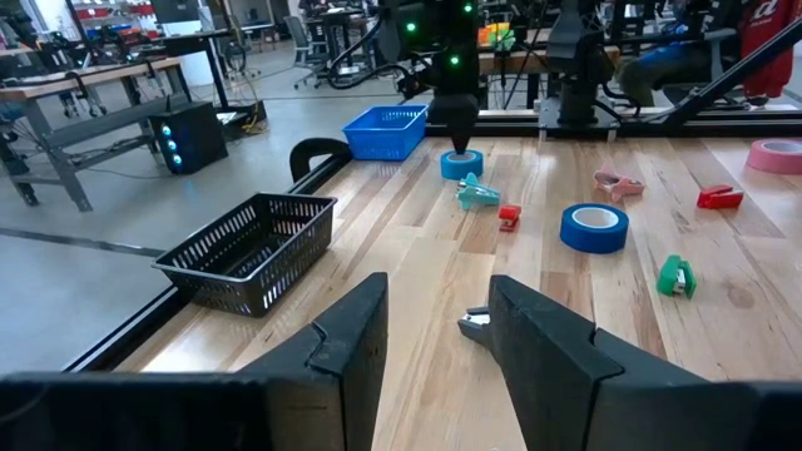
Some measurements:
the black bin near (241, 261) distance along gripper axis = 313 mm
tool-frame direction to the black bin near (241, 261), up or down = down
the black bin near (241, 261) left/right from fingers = left by 192 mm
